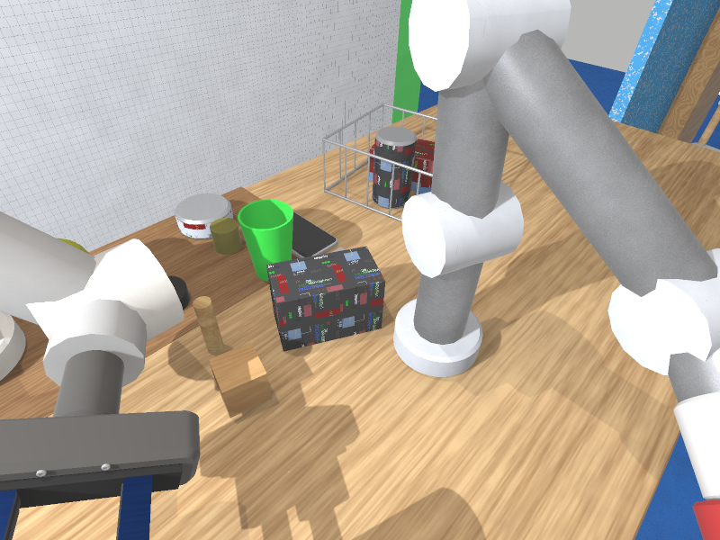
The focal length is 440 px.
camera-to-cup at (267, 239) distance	55.3 cm
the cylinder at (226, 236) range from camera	63.2 cm
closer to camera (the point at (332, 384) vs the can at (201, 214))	the point at (332, 384)
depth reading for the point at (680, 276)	31.2 cm
